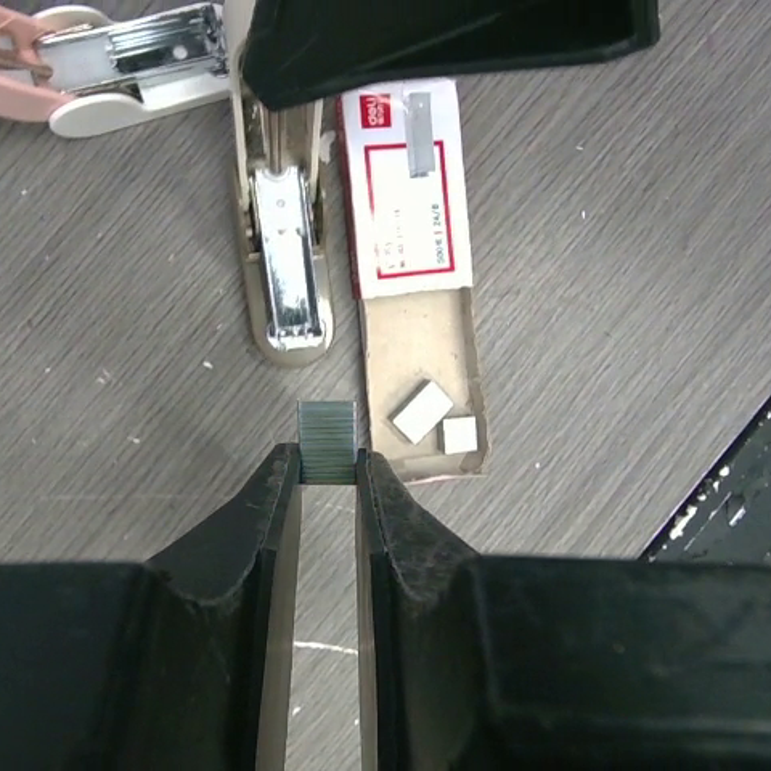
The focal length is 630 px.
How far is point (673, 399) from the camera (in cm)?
24.0
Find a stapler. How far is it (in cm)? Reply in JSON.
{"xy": [66, 68], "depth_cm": 17.7}
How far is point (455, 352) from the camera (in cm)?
22.3
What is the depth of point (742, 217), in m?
0.239
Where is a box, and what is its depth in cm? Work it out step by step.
Location: (399, 127)
Opposite edges: (354, 286), (473, 275)
Size in the image = √((473 - 354)² + (286 - 275)²) = 120 px
Physical size ≈ 4.0 cm
Distance = focal length · physical size / size in the image = 630 · 4.0 / 120 = 21.0 cm
